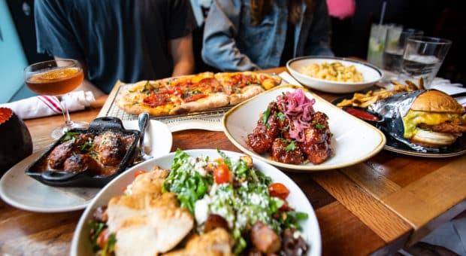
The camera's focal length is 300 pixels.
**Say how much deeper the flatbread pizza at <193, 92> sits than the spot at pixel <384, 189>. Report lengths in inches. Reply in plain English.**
Depth difference is 10.0 inches.

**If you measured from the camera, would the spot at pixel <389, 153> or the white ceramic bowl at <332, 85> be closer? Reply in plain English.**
The spot at pixel <389, 153> is nearer.

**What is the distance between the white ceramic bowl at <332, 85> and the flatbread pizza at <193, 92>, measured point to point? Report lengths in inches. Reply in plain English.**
It's about 11.0 inches.

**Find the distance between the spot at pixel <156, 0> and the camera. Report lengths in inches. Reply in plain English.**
It's 32.4 inches away.

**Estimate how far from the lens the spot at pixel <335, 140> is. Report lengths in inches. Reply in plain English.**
That's 17.6 inches.

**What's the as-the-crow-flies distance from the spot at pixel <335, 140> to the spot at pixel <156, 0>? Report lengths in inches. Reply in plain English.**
That's roughly 25.2 inches.

